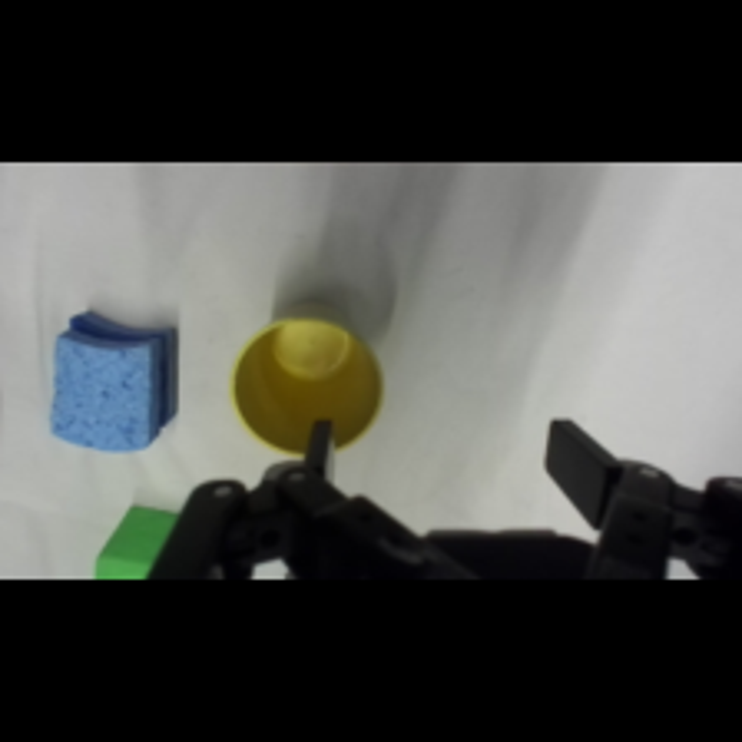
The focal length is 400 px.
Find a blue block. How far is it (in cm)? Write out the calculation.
Position in the image: (114, 382)
Edges: (111, 448), (118, 323)
Size in pixels = sqrt((118 - 111)^2 + (448 - 323)^2) = 125 px
True size ≈ 7.9 cm
Depth = focal length * true size / size in pixels = 400 * 7.9 / 125 = 25.3 cm
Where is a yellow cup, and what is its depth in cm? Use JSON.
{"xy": [309, 389], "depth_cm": 27.5}
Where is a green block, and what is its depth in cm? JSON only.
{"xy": [137, 544], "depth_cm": 28.6}
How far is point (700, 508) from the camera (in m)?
0.107
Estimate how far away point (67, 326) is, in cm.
26.0
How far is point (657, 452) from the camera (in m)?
0.333
